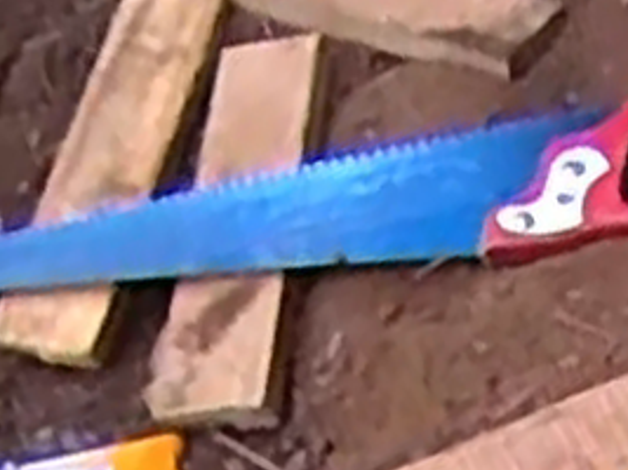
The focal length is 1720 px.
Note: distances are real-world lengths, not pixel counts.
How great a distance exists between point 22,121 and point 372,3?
227 millimetres

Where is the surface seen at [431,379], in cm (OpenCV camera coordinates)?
(5.6, 6.9, 82.1)

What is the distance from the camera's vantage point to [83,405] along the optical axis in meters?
0.913

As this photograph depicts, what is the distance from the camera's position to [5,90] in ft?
3.491

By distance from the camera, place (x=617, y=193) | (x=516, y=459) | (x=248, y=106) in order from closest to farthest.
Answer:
(x=516, y=459), (x=617, y=193), (x=248, y=106)

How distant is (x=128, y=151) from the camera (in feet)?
3.177

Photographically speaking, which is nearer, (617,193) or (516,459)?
(516,459)

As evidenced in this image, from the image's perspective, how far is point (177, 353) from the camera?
874 millimetres

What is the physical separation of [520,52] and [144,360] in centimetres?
25.9

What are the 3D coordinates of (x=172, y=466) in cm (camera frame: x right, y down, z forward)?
(-6.8, 11.3, 84.5)

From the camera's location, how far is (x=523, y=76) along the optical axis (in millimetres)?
918

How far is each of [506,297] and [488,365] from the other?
0.039 meters

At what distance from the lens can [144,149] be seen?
37.97 inches

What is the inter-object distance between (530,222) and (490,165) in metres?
0.050

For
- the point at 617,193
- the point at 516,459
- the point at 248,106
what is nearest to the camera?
the point at 516,459

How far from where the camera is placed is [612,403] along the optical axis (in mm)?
753

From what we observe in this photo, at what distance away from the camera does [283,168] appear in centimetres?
92.0

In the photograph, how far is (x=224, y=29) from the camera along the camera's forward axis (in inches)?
39.22

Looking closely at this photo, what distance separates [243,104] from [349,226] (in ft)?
0.408

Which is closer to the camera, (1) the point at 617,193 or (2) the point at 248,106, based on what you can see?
(1) the point at 617,193

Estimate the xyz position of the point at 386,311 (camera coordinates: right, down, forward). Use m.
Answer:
(0.036, 0.038, 0.852)

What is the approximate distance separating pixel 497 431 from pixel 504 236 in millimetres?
117
